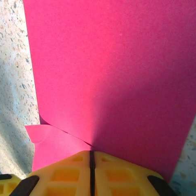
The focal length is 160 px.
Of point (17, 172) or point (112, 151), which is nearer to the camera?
point (112, 151)

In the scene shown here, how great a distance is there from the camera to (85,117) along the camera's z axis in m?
0.087

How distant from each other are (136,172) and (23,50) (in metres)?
0.105

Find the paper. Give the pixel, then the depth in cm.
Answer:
[122, 73], 6.4 cm

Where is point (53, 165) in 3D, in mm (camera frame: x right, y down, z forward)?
(-20, 30, 69)

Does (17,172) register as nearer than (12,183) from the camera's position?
No

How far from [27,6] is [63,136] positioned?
0.084 m

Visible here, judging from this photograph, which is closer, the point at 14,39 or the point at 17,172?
the point at 14,39

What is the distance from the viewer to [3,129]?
0.719 feet

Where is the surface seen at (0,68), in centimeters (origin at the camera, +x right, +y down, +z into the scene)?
(-9.6, -2.9, 15.2)

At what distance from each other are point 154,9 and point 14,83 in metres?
0.130

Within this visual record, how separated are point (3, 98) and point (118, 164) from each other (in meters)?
0.158

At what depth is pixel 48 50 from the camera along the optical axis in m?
0.091

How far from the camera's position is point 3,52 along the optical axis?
13.6 centimetres

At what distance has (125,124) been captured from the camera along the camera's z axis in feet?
0.232

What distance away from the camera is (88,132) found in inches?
3.51

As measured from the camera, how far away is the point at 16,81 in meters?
0.136

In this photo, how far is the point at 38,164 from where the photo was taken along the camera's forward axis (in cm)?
15.0
